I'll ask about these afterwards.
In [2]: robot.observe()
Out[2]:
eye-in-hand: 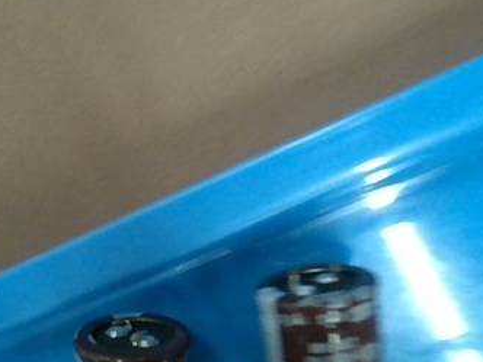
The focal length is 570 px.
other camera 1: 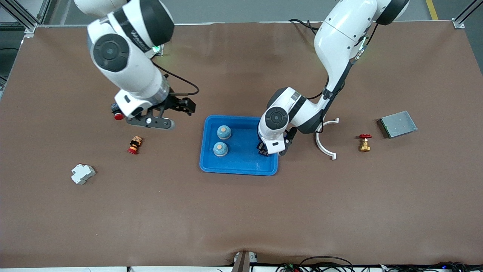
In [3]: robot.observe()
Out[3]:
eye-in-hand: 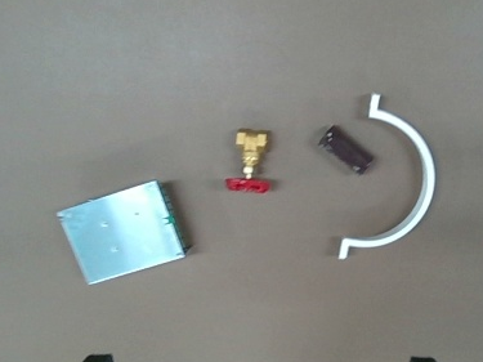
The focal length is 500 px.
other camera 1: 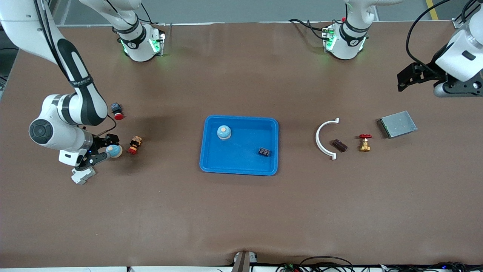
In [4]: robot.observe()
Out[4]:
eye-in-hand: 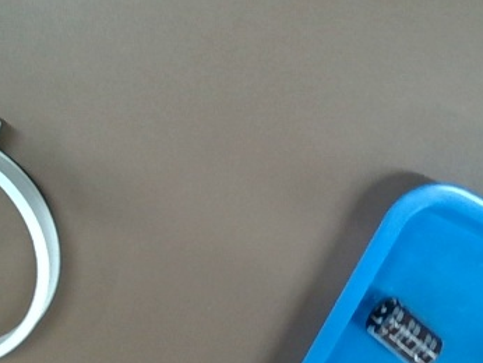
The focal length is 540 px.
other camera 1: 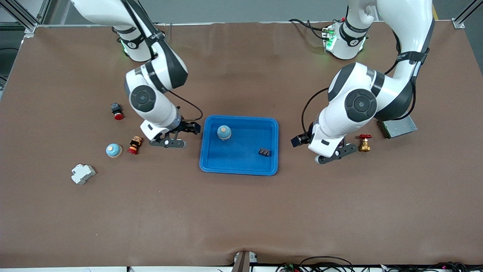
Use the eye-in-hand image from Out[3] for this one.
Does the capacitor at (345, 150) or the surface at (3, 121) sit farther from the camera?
That would be the surface at (3, 121).

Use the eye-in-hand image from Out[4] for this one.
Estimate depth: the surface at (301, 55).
Maybe 349mm.

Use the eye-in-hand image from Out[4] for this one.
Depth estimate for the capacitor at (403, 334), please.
Depth: 347mm.

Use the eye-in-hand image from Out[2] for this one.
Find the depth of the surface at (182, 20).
I'd estimate 154mm.

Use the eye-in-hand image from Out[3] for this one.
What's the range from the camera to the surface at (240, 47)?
Estimated at 589mm.

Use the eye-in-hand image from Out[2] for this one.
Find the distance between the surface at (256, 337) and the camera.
I'd estimate 163mm.

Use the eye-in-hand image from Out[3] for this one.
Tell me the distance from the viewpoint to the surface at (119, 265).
I'd say 625mm.

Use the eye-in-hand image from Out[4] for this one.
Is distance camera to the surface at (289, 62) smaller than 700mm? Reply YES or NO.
YES

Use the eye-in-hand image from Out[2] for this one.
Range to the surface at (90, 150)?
Approximately 159mm.

